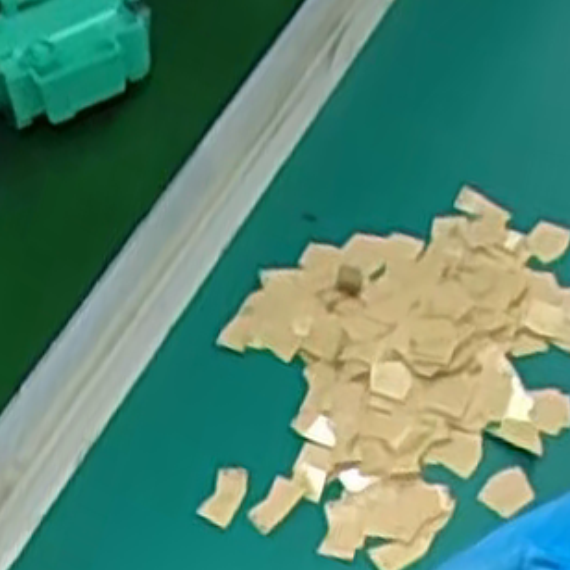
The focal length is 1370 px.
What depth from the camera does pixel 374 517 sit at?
0.439m

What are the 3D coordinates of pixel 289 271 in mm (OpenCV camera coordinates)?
(2, -5, 504)

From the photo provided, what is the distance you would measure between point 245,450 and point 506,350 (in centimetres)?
9.7

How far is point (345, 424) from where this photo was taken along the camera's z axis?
458mm

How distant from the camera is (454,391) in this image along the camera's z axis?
46.7cm

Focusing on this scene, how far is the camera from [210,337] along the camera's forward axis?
486 millimetres

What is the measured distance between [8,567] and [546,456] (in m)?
0.180

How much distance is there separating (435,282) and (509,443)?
6.9 centimetres

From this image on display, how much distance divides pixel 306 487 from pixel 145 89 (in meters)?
0.201

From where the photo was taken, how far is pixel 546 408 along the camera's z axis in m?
0.465

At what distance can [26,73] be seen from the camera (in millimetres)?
539

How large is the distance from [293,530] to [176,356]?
80 mm

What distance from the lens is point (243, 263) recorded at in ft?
1.643

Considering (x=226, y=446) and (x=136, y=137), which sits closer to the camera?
(x=226, y=446)

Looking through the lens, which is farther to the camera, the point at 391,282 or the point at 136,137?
the point at 136,137

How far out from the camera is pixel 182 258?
517 mm

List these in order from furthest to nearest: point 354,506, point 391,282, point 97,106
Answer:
point 97,106, point 391,282, point 354,506

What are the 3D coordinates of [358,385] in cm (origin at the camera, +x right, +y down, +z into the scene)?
(2.5, 3.4, 46.7)

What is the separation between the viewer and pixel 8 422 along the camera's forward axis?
0.470m

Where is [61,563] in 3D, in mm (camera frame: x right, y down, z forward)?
(-72, 90, 438)

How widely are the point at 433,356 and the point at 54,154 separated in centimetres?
18.2

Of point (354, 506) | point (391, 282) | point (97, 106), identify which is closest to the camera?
point (354, 506)
